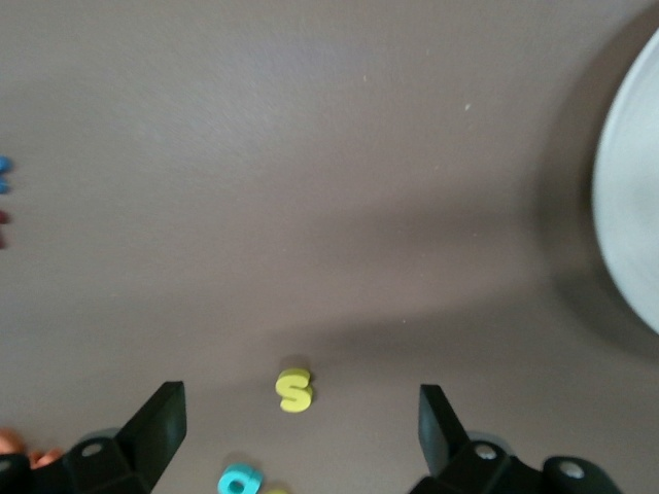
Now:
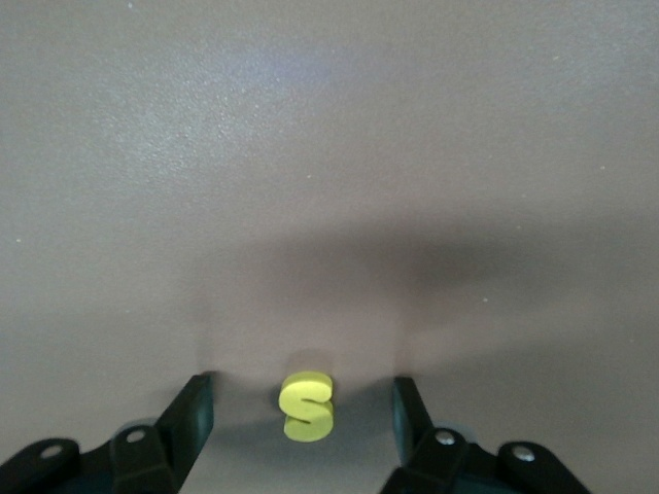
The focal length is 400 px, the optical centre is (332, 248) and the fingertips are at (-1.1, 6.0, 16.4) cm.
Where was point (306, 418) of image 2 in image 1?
[293, 397]
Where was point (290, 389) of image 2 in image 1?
[283, 380]
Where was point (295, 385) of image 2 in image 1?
[285, 377]
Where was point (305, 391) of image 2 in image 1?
[291, 381]
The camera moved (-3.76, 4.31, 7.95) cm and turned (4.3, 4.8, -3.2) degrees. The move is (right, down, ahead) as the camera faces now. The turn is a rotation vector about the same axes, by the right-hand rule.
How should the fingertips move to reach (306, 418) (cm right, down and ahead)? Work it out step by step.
Same point in image 1: (293, 397)
Lens distortion: small
Corrected for the turn = (293, 397) rotated by (-4.3, -4.8, 3.2) degrees = (247, 431)
Parallax in x = 247 - 306 = -59 px
Pixels from centre = 247 - 332 = -85 px
Depth = (focal length × move right - pixels from centre × move ahead) / parallax = (400 × (-3.76) - (-85) × 7.95) / (-59) = (-1504 - (-675.75)) / (-59) = -828.25 / (-59) = 14.0 cm
Right of the camera = (x - centre x) × depth / focal length = (306 - 332) × 14.0 / 400 = -0.9 cm
Down from the camera = (y - centre y) × depth / focal length = (418 - 248) × 14.0 / 400 = 6.0 cm
From the fingertips = (right, down, depth) - fingertips = (-0.9, 6.0, 14.0) - (-1.1, 6.0, 16.4) = (0.2, 0.0, -2.4) cm
If I closed now, would that point be between the fingertips? yes
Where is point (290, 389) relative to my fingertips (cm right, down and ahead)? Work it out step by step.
Same point in image 1: (283, 380)
Lens distortion: small
Corrected for the turn = (283, 380) rotated by (-4.3, -4.8, 3.2) degrees = (238, 412)
Parallax in x = 238 - 290 = -52 px
Pixels from centre = 238 - 332 = -94 px
Depth = (focal length × move right - pixels from centre × move ahead) / parallax = (400 × (-3.76) - (-94) × 7.95) / (-52) = (-1504 - (-747.3)) / (-52) = -756.7 / (-52) = 14.6 cm
Right of the camera = (x - centre x) × depth / focal length = (290 - 332) × 14.6 / 400 = -1.5 cm
Down from the camera = (y - centre y) × depth / focal length = (389 - 248) × 14.6 / 400 = 5.1 cm
From the fingertips = (right, down, depth) - fingertips = (-1.5, 5.1, 14.6) - (-1.1, 6.0, 16.4) = (-0.4, -0.9, -1.8) cm
If I closed now, would that point be between the fingertips? maybe
